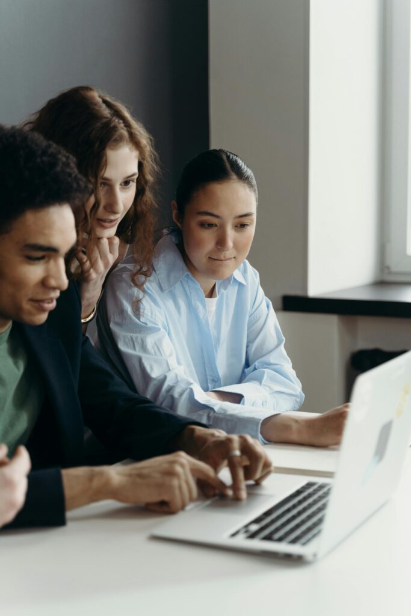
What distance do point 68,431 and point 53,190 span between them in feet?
1.38

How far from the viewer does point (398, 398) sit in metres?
1.01

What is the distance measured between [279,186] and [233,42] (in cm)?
53

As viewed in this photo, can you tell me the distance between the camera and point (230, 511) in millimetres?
1070

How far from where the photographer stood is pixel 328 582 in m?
0.86

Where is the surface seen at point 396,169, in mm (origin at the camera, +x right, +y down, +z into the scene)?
(737, -536, 3154)

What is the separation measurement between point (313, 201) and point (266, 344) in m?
0.95

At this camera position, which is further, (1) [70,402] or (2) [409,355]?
(1) [70,402]

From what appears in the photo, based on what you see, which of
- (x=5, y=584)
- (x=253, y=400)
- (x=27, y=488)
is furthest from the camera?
(x=253, y=400)

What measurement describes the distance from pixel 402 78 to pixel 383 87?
77 millimetres

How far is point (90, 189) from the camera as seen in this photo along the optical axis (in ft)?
4.20

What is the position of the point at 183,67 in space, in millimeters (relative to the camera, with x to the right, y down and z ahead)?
(-75, -828, 2812)

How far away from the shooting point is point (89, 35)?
2.36 meters

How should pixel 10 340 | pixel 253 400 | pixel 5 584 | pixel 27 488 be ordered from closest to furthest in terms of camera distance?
pixel 5 584
pixel 27 488
pixel 10 340
pixel 253 400

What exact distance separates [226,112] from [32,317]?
1838 millimetres

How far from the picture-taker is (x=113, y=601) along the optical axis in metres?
0.83

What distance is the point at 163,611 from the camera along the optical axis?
805 millimetres

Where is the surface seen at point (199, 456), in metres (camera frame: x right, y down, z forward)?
(-0.01, 0.23, 1.24)

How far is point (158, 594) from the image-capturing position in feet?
2.77

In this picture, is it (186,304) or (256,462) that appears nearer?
(256,462)

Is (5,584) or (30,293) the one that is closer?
(5,584)

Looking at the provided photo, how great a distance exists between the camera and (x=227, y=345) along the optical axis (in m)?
1.90

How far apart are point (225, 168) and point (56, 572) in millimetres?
1083
